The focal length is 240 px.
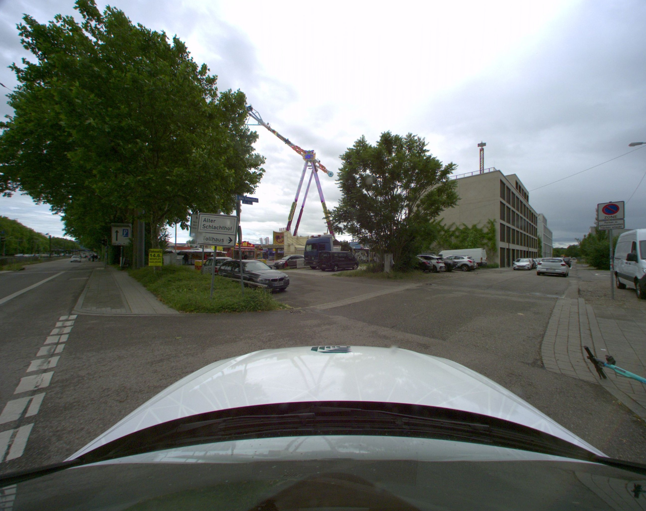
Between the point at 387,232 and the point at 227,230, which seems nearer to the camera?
the point at 227,230

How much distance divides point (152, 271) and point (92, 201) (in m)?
19.4

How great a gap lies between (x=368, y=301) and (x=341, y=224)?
29.9ft

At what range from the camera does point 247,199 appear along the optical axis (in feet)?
27.0

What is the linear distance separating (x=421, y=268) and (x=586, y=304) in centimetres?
1248

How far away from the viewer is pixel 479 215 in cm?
3763

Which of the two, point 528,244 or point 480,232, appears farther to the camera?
point 528,244

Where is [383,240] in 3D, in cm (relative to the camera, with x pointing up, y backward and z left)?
(92, -1686, -388)

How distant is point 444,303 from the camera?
778 centimetres

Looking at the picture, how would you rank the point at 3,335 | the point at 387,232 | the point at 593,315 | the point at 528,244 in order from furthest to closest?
the point at 528,244 > the point at 387,232 > the point at 593,315 > the point at 3,335

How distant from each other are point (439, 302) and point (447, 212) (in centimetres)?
3807

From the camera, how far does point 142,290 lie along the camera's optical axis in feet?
32.8

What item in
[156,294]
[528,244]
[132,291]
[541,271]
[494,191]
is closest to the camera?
[156,294]

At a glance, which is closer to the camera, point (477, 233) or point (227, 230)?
point (227, 230)

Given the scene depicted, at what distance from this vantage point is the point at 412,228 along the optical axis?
1527 centimetres

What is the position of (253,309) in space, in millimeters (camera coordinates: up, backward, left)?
(-1639, -7266, 2237)

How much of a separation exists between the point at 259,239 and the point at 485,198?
56756 millimetres

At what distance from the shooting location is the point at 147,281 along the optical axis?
11697mm

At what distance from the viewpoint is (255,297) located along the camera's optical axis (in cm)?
759

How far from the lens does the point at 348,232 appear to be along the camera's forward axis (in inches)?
699

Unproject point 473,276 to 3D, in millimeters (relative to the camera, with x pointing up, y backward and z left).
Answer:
(-1629, -18204, -10992)

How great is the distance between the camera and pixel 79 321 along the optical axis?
18.5 feet

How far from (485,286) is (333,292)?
24.4 feet
